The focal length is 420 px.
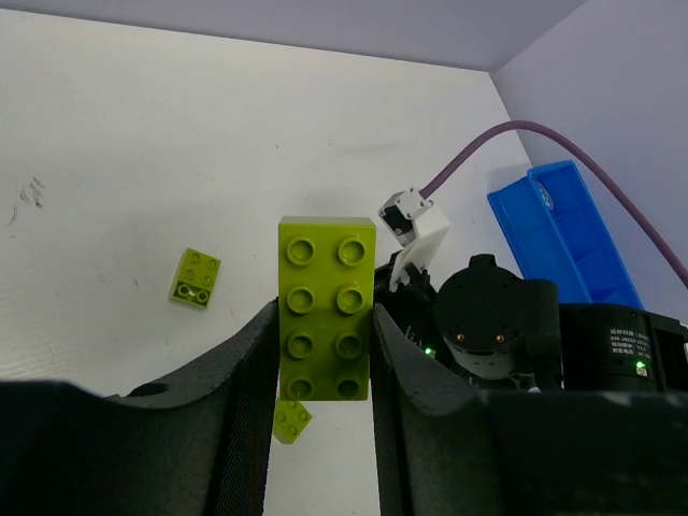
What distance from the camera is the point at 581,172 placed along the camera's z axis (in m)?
0.845

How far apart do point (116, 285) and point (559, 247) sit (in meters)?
0.607

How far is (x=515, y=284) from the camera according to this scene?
0.802ft

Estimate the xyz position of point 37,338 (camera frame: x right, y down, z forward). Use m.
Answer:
(-0.221, 0.056, 0.300)

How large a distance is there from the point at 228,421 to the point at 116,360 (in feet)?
0.965

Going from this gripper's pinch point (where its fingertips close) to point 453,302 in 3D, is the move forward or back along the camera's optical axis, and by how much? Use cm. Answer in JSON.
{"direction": "forward", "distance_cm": 10.5}

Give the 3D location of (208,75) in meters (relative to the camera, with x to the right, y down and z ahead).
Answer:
(-0.149, -0.204, 0.461)

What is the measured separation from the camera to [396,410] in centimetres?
7.3

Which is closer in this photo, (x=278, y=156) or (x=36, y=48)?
(x=36, y=48)

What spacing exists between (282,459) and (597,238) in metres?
0.698

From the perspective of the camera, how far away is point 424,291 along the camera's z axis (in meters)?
0.356

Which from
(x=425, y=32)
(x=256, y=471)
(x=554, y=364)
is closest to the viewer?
(x=256, y=471)

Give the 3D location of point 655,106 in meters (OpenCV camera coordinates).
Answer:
(0.552, -0.271, 0.734)

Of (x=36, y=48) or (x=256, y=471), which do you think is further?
(x=36, y=48)

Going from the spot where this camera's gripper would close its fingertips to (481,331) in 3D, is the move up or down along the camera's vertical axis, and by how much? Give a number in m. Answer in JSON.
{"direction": "down", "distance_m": 0.023}

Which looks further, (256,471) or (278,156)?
(278,156)

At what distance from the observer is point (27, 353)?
29.4 centimetres

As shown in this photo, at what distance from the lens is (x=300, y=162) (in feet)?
1.639

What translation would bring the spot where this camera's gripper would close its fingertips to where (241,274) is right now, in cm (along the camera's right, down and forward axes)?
(-9.2, -0.4, 26.0)

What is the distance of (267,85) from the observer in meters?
0.508

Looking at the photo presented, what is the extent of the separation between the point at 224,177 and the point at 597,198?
0.748m

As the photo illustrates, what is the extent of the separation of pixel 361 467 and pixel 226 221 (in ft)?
0.918

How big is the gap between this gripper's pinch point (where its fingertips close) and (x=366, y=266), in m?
0.025

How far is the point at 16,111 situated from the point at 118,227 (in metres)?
0.121

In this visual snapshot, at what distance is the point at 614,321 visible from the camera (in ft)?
0.893

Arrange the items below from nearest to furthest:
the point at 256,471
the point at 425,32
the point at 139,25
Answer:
the point at 256,471
the point at 139,25
the point at 425,32

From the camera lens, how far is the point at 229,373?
0.085 m
